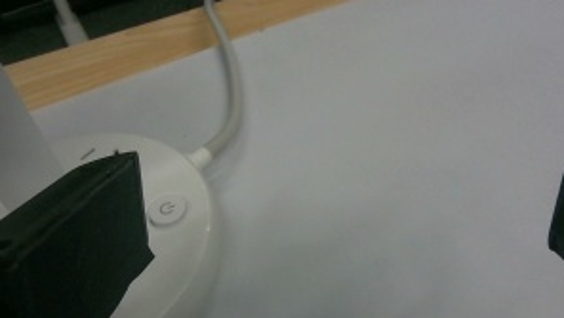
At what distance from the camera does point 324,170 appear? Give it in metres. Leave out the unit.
0.224

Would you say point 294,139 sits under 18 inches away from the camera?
Yes.

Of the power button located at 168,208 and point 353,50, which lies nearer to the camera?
power button located at 168,208

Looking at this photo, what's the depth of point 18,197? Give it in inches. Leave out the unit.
5.4

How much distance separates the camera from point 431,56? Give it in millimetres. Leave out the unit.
294

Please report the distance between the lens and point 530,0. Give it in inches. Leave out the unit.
13.8

